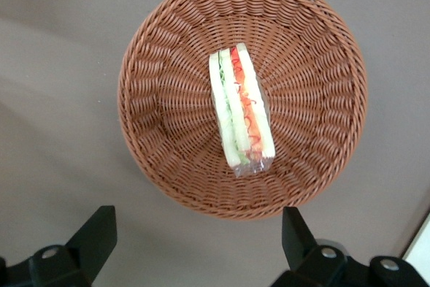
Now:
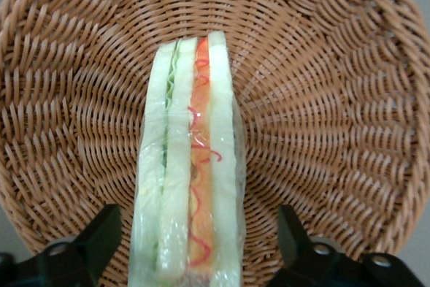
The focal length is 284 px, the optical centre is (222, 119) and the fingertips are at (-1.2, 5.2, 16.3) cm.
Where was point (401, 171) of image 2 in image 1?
[350, 102]
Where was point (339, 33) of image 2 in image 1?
[306, 33]
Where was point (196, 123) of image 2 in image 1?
[240, 89]
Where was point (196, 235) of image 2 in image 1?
[252, 134]
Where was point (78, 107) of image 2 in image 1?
[162, 98]
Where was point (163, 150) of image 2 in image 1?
[227, 103]
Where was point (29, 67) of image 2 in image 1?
[140, 78]
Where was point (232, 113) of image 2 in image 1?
[257, 82]
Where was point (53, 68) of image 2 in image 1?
[149, 77]
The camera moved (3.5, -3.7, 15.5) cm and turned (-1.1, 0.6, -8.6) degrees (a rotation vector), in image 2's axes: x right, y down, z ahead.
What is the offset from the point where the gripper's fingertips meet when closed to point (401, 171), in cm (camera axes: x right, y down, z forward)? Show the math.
Same point in image 1: (350, 102)
Lens distortion: small
With the camera's turn undone = (350, 102) rotated by (1.1, -0.6, 8.6) degrees = (348, 116)
Disparity in y = 116 - 171 = -55 px
Pixels from centre = 116 - 119 = -3 px
Depth = (focal length · move down - pixels from centre · move ahead) / disparity = (284 · (-3.7) - (-3) · 15.5) / (-55) = (-1050.8 - (-46.5)) / (-55) = -1004.3 / (-55) = 18.3 cm
Right of the camera = (x - centre x) · depth / focal length = (401 - 222) · 18.3 / 284 = 11.5 cm
Down from the camera = (y - centre y) · depth / focal length = (171 - 119) · 18.3 / 284 = 3.4 cm
From the fingertips = (right, down, depth) - fingertips = (11.5, 3.4, 18.3) - (-1.2, 5.2, 16.3) = (12.7, -1.8, 2.0) cm
If I closed now, would that point be between the fingertips? no
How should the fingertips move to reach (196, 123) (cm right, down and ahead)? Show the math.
Same point in image 1: (240, 89)
Lens distortion: small
With the camera's turn undone = (240, 89) rotated by (1.1, -0.6, 8.6) degrees = (242, 86)
Disparity in x = 242 - 196 = 46 px
Pixels from centre = 242 - 222 = 20 px
Depth = (focal length · move right - pixels from centre · move ahead) / disparity = (284 · 3.5 - 20 · 15.5) / 46 = (994 - 310) / 46 = 684 / 46 = 14.9 cm
Right of the camera = (x - centre x) · depth / focal length = (196 - 222) · 14.9 / 284 = -1.4 cm
Down from the camera = (y - centre y) · depth / focal length = (123 - 119) · 14.9 / 284 = 0.2 cm
From the fingertips = (right, down, depth) - fingertips = (-1.4, 0.2, 14.9) - (-1.2, 5.2, 16.3) = (-0.2, -5.0, -1.4) cm
If I closed now, would that point be between the fingertips? no
